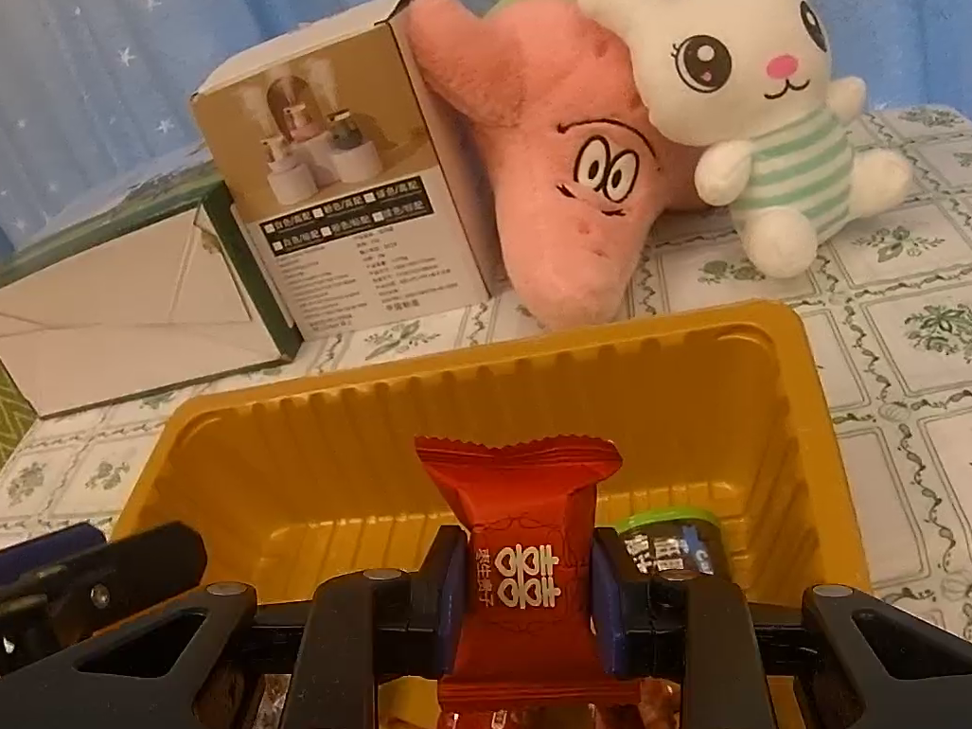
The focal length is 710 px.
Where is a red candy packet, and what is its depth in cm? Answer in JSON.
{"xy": [525, 499], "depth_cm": 13.8}
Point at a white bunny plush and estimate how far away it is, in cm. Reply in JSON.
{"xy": [730, 59], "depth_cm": 31.4}
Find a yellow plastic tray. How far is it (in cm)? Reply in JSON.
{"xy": [299, 482], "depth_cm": 30.8}
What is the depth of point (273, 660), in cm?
8.7
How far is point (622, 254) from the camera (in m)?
0.37
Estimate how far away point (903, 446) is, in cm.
25.9
